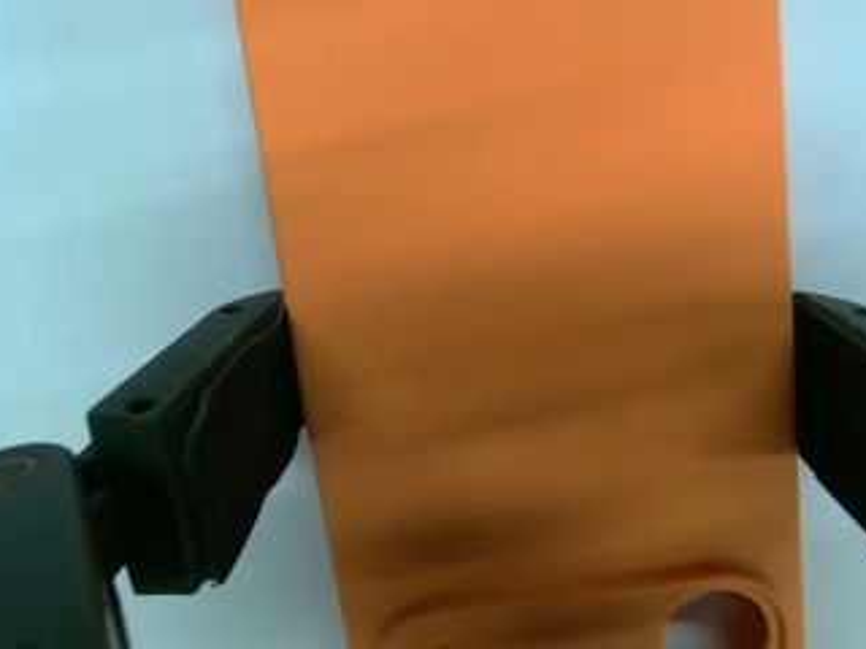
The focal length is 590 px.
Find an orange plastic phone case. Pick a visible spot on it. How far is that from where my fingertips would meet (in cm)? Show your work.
Where the fingertips would meet: at (555, 335), depth ≈ 11.2 cm
Orange plastic phone case: at (520, 147), depth ≈ 7.7 cm
Forward = object depth - fingertip depth = 7.7 - 11.2 = -3.5 cm
Right of the fingertips ≈ -0.8 cm
Down from the fingertips ≈ -2.5 cm
Distance = sqrt(forward^2 + right^2 + down^2) = sqrt((-3.5)^2 + (-0.8)^2 + (-2.5)^2) = 4.4 cm
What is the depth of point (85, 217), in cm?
9.4
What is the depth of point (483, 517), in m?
0.086
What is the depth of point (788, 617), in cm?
8.9
